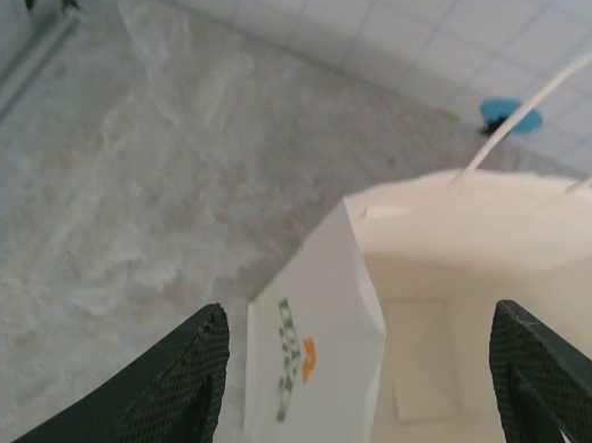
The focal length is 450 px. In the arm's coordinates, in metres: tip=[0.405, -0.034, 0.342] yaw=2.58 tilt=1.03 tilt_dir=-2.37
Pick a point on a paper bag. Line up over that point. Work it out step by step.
Paper bag: pixel (425, 251)
Spot straight below the gripper: (213, 394)
Offset right in the image: about 0.127 m
Offset up in the image: about 0.092 m
Image right, in the arm's axes = (cos(yaw), sin(yaw)) = (cos(2.58), sin(2.58)) = (-0.846, 0.533)
Image up, in the arm's axes = (-sin(yaw), cos(yaw)) = (-0.533, -0.846)
Move = offset right * image right + offset up * image up = 0.127 * (-0.846, 0.533) + 0.092 * (-0.533, -0.846) = (-0.156, -0.010) m
Target = tip + move = (0.405, -0.034) + (-0.156, -0.010) = (0.249, -0.044) m
Distance to move = sqrt((-0.156)^2 + (-0.010)^2) = 0.156 m
Lined up already (within 0.02 m)? 0.156 >= 0.02, so no
